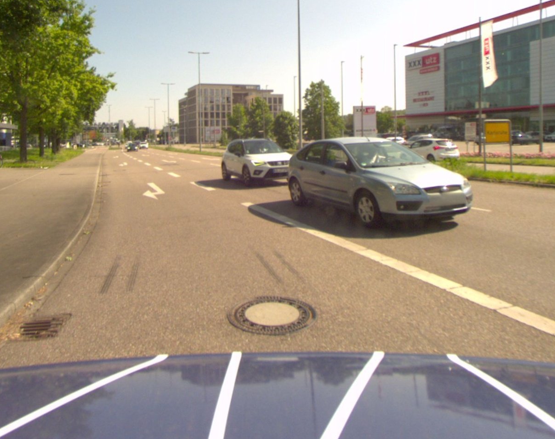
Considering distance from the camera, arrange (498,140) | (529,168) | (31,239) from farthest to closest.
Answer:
(529,168) → (498,140) → (31,239)

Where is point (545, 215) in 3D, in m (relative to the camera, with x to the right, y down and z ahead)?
(5.03, -0.15, 8.65)

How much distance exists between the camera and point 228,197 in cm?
1185

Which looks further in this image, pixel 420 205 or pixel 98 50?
pixel 98 50

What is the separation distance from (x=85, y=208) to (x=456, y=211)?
824 centimetres

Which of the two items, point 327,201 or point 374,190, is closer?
point 374,190

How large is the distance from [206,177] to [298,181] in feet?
32.3

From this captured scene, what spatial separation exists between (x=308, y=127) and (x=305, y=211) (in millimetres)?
51763

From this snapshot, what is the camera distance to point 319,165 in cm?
850

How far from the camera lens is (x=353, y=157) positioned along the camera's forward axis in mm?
9733

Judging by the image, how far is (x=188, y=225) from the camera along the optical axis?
837 cm

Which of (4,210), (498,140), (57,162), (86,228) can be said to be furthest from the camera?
(57,162)

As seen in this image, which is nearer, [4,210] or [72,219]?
[72,219]

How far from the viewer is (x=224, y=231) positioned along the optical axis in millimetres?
8024

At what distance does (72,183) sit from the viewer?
647 inches

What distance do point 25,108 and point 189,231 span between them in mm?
26948

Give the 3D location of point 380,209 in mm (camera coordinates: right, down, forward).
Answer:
(1563, -192, 6781)

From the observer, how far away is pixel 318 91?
194 feet

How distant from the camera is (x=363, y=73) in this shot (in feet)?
155

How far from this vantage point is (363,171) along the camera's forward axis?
28.4 ft

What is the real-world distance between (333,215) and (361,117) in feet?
148

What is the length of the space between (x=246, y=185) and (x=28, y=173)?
15424 mm

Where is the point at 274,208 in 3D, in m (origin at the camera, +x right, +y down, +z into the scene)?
(-0.13, -0.30, 10.32)
